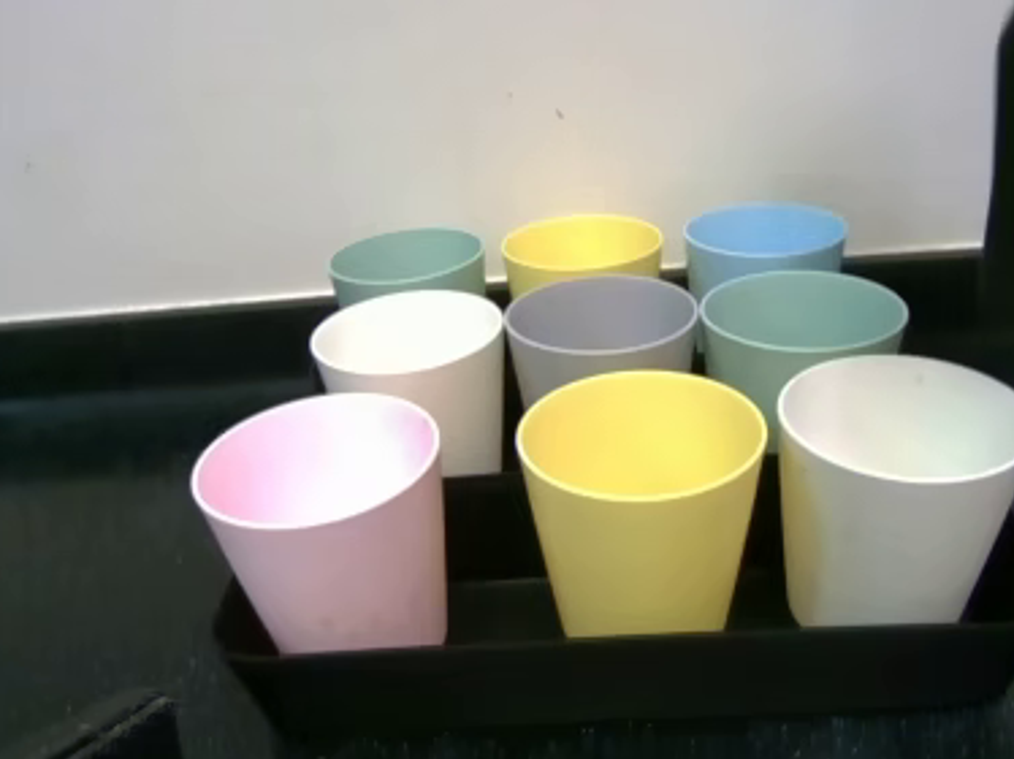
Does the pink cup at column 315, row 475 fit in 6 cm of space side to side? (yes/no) No
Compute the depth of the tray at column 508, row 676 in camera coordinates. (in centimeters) 28.3 cm
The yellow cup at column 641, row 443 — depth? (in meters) 0.318 m
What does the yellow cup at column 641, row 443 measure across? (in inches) 2.7 in
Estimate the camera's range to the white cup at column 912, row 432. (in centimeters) 31.4 cm
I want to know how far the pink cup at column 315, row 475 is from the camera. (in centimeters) 31.9 cm
